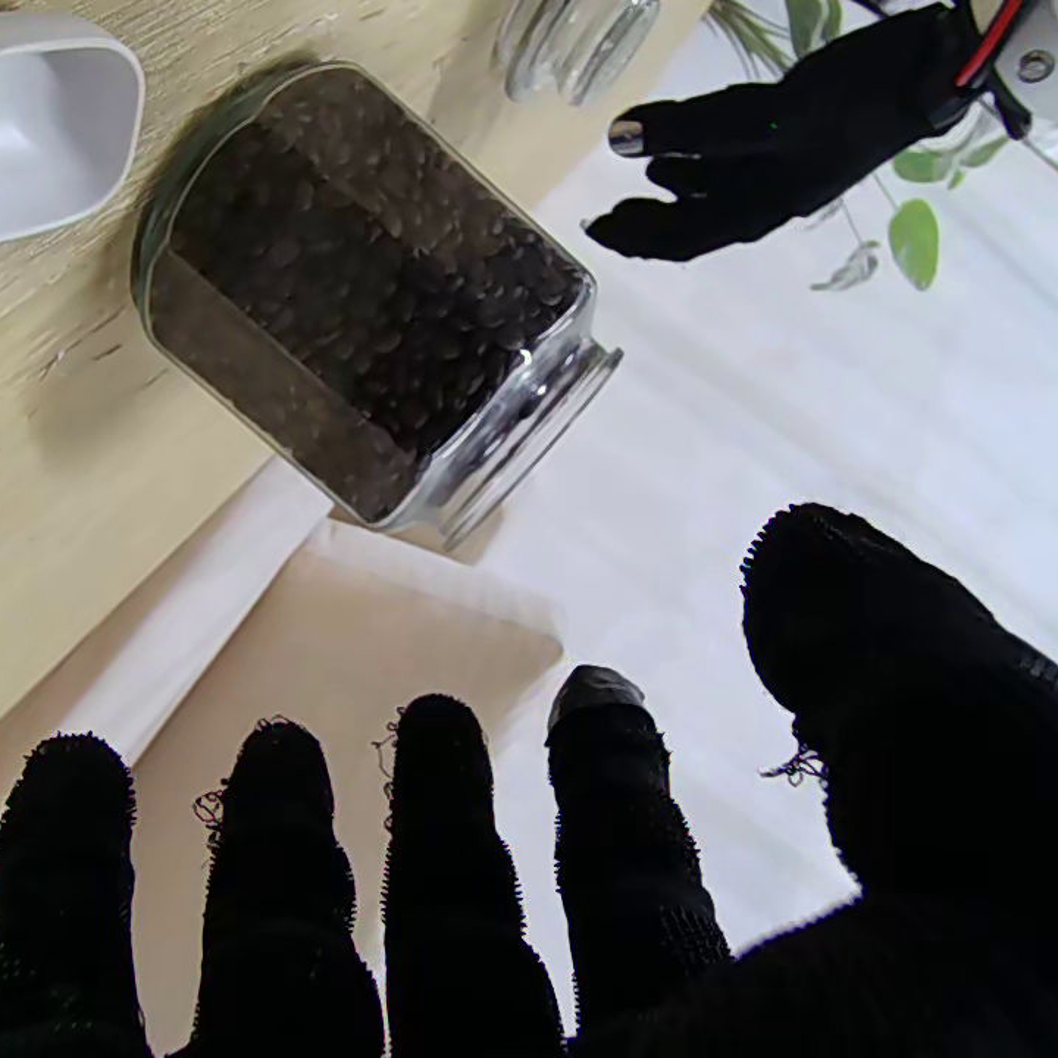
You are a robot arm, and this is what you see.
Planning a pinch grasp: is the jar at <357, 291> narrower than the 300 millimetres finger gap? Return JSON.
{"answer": true}
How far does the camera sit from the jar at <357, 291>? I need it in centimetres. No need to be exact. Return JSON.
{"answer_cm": 24}
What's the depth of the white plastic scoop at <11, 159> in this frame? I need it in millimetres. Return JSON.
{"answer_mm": 159}
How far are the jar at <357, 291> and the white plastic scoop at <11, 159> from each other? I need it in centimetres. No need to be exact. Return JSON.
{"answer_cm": 10}
